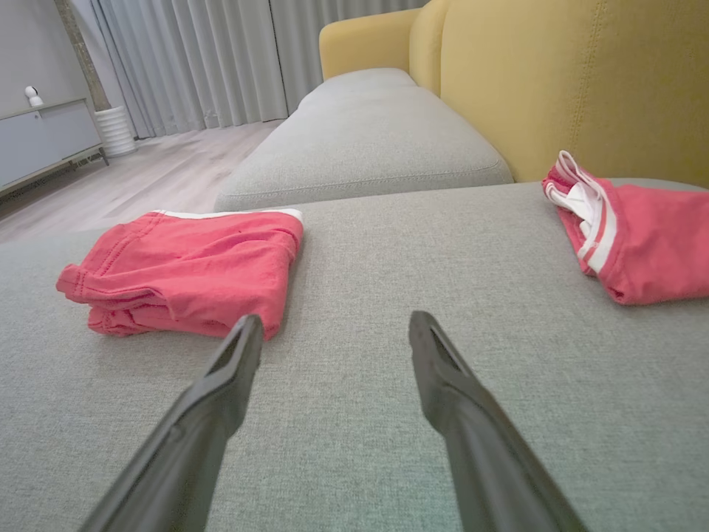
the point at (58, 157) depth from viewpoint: 242 centimetres
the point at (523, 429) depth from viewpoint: 17 centimetres
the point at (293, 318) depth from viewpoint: 25 centimetres
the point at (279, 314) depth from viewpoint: 23 centimetres
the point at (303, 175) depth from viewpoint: 68 centimetres
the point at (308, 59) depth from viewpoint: 354 centimetres
